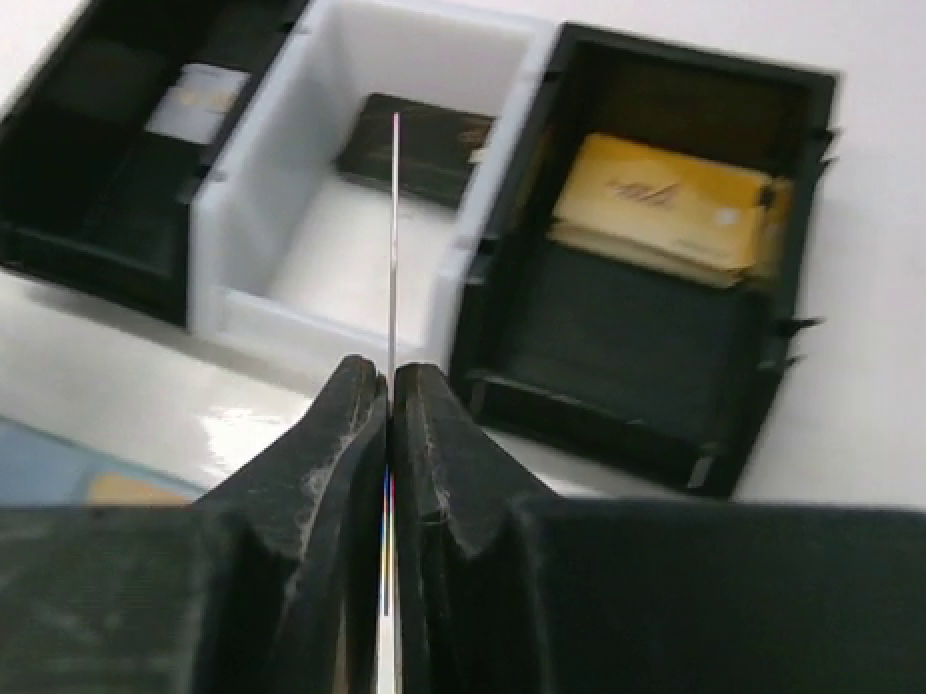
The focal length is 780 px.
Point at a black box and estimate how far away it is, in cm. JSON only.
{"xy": [645, 373], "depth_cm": 34.3}
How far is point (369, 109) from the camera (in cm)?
41.1
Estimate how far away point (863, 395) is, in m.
0.338
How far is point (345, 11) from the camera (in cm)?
37.7
